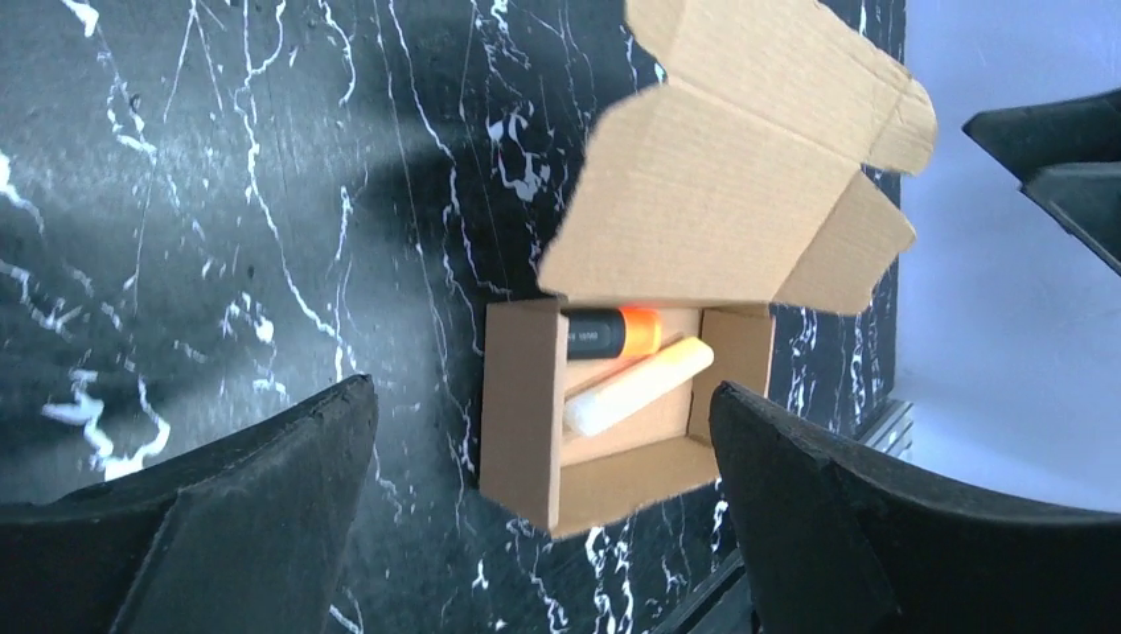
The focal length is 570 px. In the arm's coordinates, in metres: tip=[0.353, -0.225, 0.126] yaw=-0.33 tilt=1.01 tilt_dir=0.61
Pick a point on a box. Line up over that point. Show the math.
Box: at (730, 218)
Where the gripper would land: (357, 342)
Gap right in the picture ≈ 0.147 m
Gap up in the picture ≈ 0.051 m
Picture right, in the arm's axes = (cos(yaw), sin(yaw)) = (cos(-0.33), sin(-0.33)) = (0.946, -0.324)
Picture up, in the arm's axes = (-sin(yaw), cos(yaw)) = (0.324, 0.946)
Move = gap right × picture right + gap up × picture up = 0.147 × (0.946, -0.324) + 0.051 × (0.324, 0.946) = (0.156, 0.001) m
New position = tip + move = (0.353, -0.225) + (0.156, 0.001) = (0.509, -0.224) m
Length of the move = √(0.156² + 0.001²) = 0.156 m
Lined up before the move (within 0.02 m)? 0.156 ≥ 0.02, so no
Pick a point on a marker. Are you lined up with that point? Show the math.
Marker: at (612, 333)
Where the gripper would land: (357, 342)
Gap right in the picture ≈ 0.131 m
Gap up in the picture ≈ -0.007 m
Picture right, in the arm's axes = (cos(yaw), sin(yaw)) = (cos(-0.33), sin(-0.33)) = (0.946, -0.324)
Picture up, in the arm's axes = (-sin(yaw), cos(yaw)) = (0.324, 0.946)
Move = gap right × picture right + gap up × picture up = 0.131 × (0.946, -0.324) + (-0.007) × (0.324, 0.946) = (0.122, -0.049) m
New position = tip + move = (0.353, -0.225) + (0.122, -0.049) = (0.475, -0.274) m
Length of the move = √(0.122² + (-0.049)²) = 0.131 m
Lined up (within 0.02 m)? 0.131 ≥ 0.02, so no
